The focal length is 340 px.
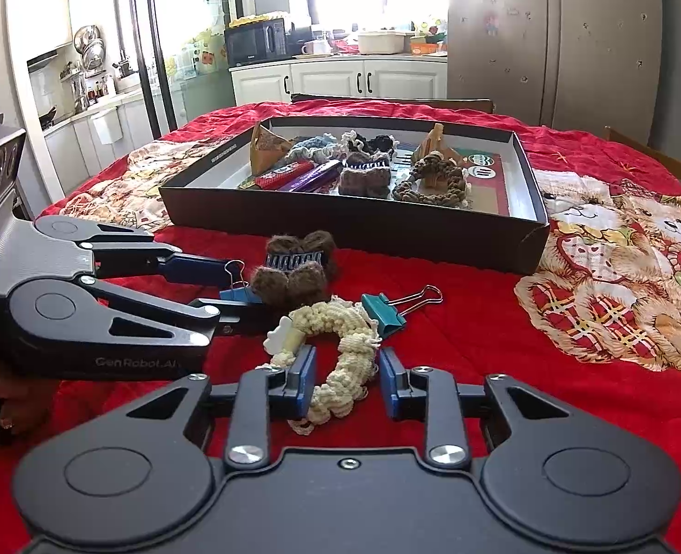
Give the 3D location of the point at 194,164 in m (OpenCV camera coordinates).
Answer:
(-0.152, -0.115, 0.320)

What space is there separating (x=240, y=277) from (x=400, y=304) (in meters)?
0.105

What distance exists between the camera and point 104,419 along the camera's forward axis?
57mm

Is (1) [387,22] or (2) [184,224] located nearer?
(2) [184,224]

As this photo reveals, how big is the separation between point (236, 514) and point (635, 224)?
1.261 feet

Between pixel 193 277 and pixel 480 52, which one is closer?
pixel 193 277

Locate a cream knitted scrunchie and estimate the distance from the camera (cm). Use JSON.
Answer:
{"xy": [346, 373], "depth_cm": 13.8}

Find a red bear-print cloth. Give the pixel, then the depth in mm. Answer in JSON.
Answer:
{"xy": [627, 281], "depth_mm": 192}

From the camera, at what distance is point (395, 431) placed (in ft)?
0.463

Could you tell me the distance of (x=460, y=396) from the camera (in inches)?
3.36

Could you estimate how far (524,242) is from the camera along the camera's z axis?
19.7cm

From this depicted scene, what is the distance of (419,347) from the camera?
0.178 m

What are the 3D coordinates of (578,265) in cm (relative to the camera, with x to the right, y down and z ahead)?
(17.6, -0.8, 21.1)

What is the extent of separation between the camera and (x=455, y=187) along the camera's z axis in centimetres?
26.0

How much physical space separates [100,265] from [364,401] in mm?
161

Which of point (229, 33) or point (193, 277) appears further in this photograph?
point (229, 33)

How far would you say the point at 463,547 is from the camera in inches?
1.35

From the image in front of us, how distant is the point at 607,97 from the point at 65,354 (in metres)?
1.563

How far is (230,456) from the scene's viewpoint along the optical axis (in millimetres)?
55
